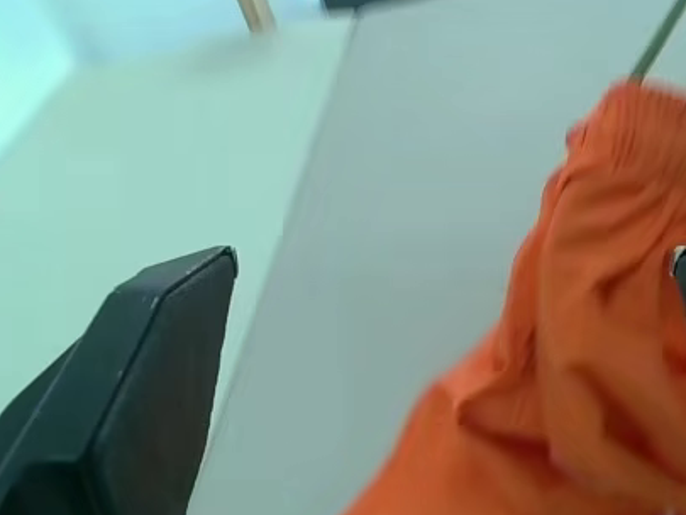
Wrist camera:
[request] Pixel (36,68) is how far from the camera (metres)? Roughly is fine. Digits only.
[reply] 0.85
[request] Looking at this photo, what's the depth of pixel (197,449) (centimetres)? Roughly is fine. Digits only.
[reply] 9
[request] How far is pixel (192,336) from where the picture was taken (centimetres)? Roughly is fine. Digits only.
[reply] 9
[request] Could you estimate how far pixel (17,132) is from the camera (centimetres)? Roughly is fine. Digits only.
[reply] 82
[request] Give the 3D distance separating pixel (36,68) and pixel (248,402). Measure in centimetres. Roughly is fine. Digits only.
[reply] 66
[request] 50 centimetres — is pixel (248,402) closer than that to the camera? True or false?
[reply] True
